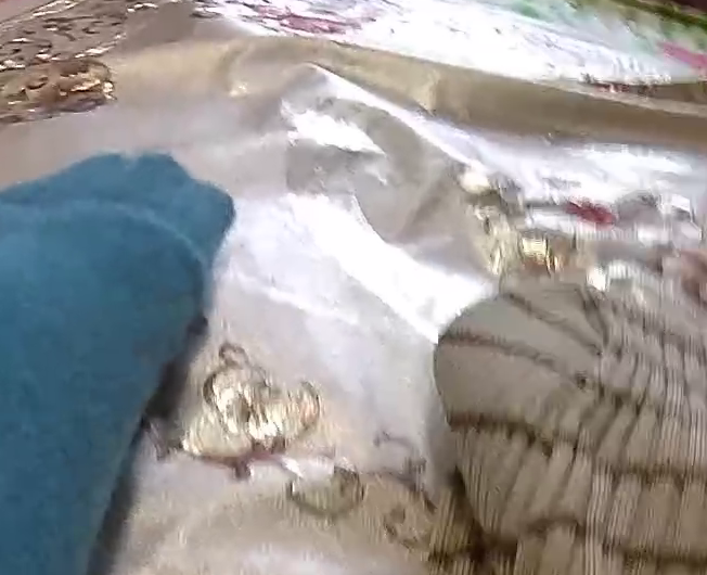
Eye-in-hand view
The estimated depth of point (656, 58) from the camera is 84.6 cm.
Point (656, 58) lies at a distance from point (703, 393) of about 71.5 cm.
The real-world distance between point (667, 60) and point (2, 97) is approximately 68.2 cm.
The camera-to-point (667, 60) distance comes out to 83.8 cm.
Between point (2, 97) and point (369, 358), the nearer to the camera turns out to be point (369, 358).
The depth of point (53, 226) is 23.4 cm.
